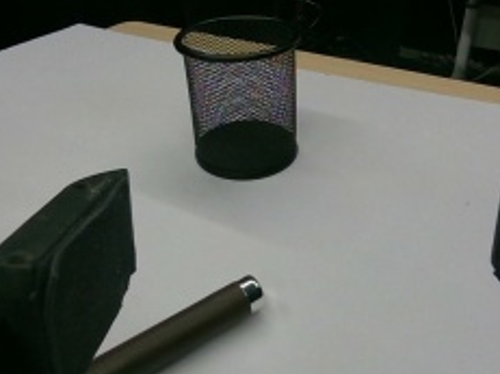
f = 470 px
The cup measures 7.3 cm across.
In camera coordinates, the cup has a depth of 31.6 cm.
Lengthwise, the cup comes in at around 12.6 cm.
